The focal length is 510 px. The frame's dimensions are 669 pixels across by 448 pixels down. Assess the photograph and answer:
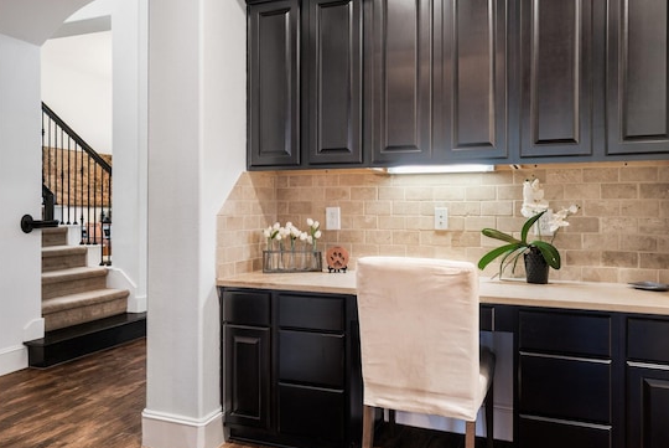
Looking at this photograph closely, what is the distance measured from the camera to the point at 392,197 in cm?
307

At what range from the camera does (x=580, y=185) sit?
2.64m

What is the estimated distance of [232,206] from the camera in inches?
115

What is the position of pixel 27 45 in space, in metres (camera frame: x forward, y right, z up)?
(4.25, -2.50, 1.46)

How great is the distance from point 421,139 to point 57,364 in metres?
3.51

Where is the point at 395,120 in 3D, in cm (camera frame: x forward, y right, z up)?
(267, 32, 54)

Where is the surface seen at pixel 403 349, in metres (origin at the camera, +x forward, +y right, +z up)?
(2.11, 0.29, -0.52)

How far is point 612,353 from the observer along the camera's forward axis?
2.05m

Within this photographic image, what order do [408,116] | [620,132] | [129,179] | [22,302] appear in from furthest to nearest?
1. [129,179]
2. [22,302]
3. [408,116]
4. [620,132]

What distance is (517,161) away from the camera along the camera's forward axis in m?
2.44

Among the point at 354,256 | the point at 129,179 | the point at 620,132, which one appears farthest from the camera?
the point at 129,179

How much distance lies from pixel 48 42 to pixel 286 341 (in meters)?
7.45

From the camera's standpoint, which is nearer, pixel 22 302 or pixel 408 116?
pixel 408 116

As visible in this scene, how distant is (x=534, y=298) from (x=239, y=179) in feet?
5.66

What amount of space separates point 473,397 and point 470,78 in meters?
1.50

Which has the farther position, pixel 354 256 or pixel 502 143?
pixel 354 256

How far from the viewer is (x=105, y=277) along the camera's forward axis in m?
5.37

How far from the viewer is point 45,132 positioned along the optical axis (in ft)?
21.7

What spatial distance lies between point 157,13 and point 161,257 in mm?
1301

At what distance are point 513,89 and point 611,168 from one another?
0.68 metres

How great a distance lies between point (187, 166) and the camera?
8.78 ft

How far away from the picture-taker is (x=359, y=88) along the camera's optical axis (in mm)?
2743

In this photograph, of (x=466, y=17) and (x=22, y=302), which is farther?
(x=22, y=302)
